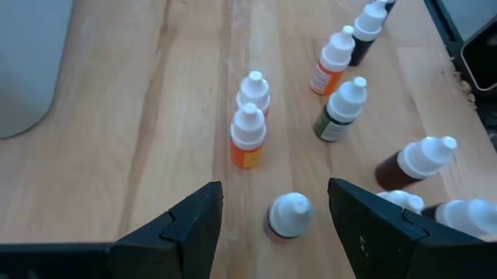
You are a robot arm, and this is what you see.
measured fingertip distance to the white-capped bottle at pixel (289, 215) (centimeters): 1.5
